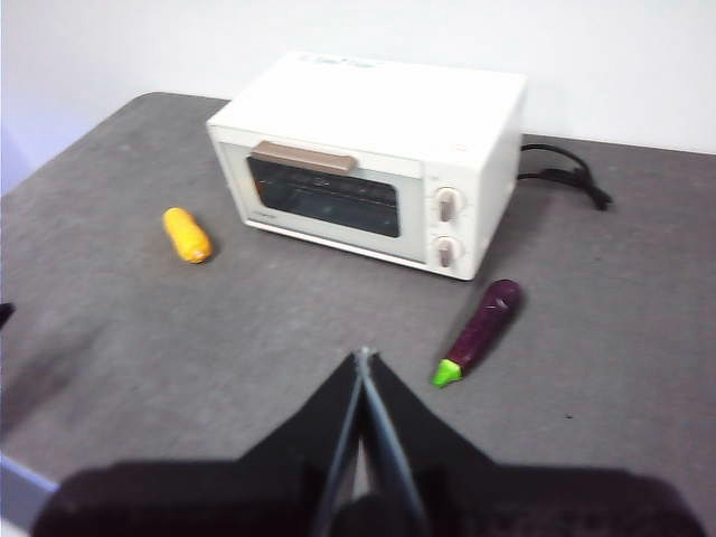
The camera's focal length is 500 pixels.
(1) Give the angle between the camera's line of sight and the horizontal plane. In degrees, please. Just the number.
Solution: 47
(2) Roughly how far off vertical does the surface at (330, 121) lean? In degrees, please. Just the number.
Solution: 89
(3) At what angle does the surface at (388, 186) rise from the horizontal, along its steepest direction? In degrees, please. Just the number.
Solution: 86
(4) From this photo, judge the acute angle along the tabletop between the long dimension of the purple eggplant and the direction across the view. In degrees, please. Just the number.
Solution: 53
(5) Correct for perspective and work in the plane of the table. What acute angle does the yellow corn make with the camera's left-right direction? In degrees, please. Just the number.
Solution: 55
